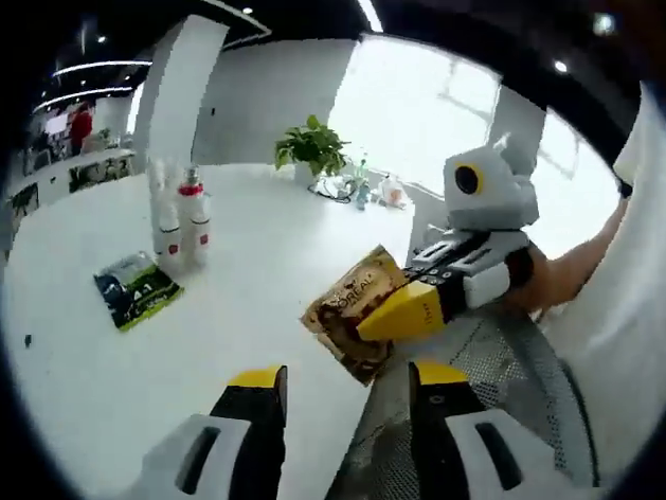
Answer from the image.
Q: depth of pixel [435, 129]
Roughly is fine.
A: It's roughly 194 cm from the lens.
Q: Give me the range from the camera to pixel [327, 316]. Roughly is fine.
A: I'd estimate 11 cm.
Q: From this vantage point, how far off is pixel [380, 359]? Roughly is fine.
A: It's roughly 12 cm from the lens.
Q: In this photo, does pixel [263, 89] lie less than 500 cm from the point the shot was taken from? (yes/no)
A: yes
Q: I'd like to know the distance between pixel [435, 129] and pixel [327, 316]. Roughly is fine.
A: Straight line: 250 cm.
